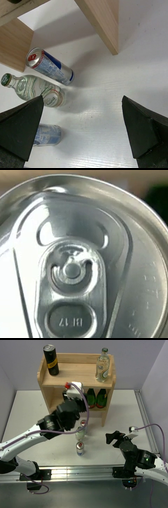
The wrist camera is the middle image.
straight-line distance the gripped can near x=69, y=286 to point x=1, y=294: 22 millimetres
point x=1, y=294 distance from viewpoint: 89 millimetres
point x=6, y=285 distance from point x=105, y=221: 40 millimetres
